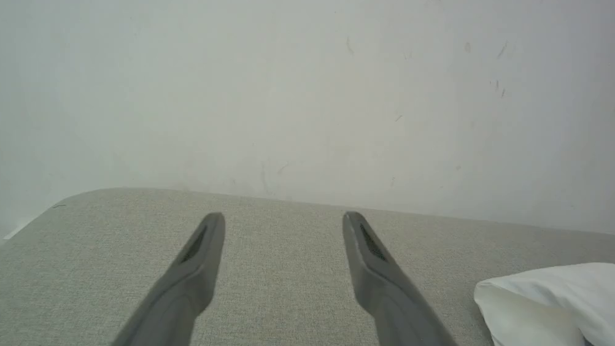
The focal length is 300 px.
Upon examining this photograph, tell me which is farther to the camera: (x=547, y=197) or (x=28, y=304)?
(x=547, y=197)

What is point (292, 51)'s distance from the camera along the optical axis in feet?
1.649

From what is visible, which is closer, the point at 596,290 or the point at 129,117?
the point at 596,290

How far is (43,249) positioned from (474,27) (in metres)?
0.672

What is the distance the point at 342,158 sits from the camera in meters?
0.596

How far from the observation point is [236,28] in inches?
18.93

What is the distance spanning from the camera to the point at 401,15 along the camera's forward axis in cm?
49.1

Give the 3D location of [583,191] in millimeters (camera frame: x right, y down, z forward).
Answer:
(608, 40, 678)

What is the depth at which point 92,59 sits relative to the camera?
48.1 centimetres

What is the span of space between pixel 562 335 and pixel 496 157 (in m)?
0.462

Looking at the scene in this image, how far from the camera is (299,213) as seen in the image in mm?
432

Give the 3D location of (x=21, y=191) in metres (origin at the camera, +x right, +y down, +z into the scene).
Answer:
(-0.579, 0.036, 0.572)

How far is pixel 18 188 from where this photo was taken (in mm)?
569

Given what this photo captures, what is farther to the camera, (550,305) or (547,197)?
(547,197)

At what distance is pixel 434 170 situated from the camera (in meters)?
0.624

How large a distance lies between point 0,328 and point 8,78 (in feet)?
1.559

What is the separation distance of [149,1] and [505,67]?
59.9 cm

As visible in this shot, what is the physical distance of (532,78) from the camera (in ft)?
1.818

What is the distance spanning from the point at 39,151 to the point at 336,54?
0.576 metres

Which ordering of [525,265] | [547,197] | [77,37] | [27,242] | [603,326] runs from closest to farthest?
[603,326]
[27,242]
[525,265]
[77,37]
[547,197]

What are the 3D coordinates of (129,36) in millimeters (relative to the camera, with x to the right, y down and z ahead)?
(-285, -219, 471)

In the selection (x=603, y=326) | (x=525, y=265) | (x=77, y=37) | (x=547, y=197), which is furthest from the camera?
(x=547, y=197)

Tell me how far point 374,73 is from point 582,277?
0.392 m
